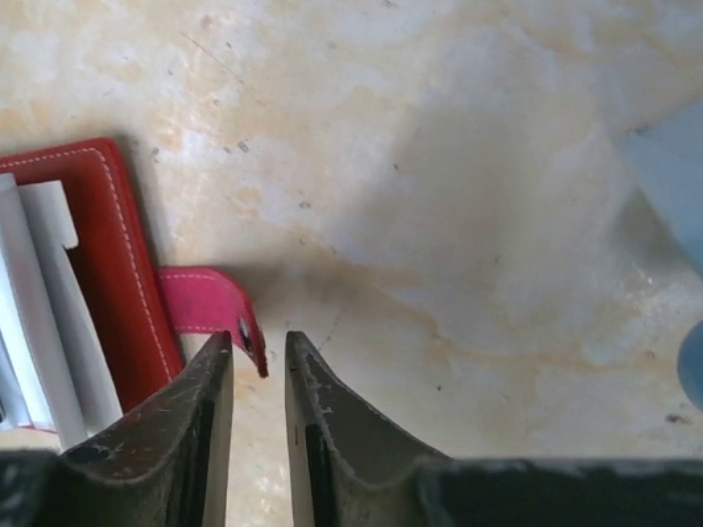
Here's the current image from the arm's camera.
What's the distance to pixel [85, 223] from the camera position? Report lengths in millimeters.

161mm

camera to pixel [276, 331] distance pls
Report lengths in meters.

0.163m

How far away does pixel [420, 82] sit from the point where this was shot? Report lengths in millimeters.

130mm

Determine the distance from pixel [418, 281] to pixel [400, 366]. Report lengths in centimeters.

2.5cm

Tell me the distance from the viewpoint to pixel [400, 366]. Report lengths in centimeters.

15.5cm

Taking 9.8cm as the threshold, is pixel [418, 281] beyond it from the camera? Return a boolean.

true

